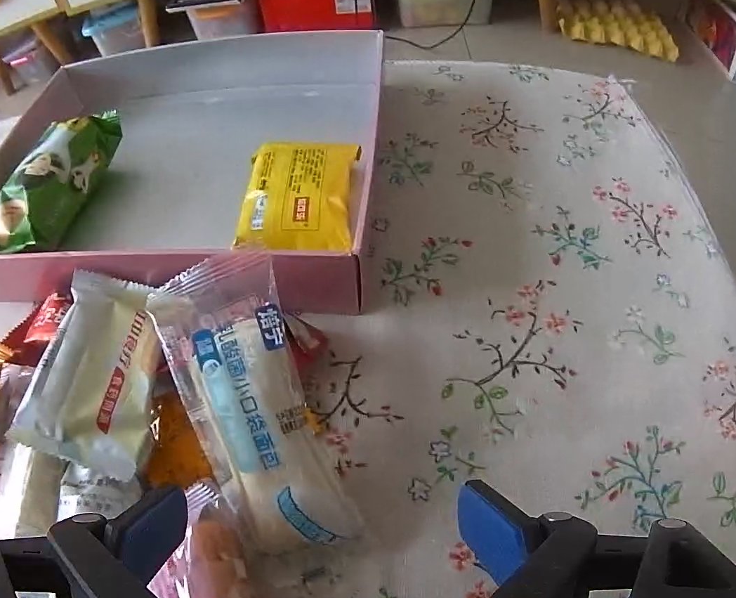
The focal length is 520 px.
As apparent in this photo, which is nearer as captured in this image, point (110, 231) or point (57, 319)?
point (57, 319)

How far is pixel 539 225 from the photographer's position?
26.7 centimetres

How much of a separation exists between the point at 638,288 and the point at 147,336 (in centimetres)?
23.3

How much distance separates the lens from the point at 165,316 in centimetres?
18.4

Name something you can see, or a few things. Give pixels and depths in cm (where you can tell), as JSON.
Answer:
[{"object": "white packet", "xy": [96, 386], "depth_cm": 19.0}, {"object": "yellow packet", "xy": [299, 195], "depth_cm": 25.5}, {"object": "green chip bag", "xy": [54, 189], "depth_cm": 25.7}, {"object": "floral cloth", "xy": [570, 301], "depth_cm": 23.9}, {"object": "clear blue-print bread pack", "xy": [265, 419]}, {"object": "pink box", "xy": [79, 263], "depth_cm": 21.6}]

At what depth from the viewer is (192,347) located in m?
0.179

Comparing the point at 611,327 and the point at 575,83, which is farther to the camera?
the point at 575,83

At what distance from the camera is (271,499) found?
17.0 cm

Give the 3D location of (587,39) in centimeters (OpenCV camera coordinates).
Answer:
(47.0, -56.0, 95.1)

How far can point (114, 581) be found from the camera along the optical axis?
0.205 ft

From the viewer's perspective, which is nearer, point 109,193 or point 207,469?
point 207,469

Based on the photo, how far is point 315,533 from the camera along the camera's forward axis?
171mm

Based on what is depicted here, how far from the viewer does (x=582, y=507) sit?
7.26 inches

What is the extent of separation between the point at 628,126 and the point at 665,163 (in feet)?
0.130

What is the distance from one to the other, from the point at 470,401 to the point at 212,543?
0.117m

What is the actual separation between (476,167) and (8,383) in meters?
0.277

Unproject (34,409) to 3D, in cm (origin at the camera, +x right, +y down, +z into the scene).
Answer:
(-13.6, 4.2, 18.0)

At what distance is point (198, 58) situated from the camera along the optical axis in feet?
1.078
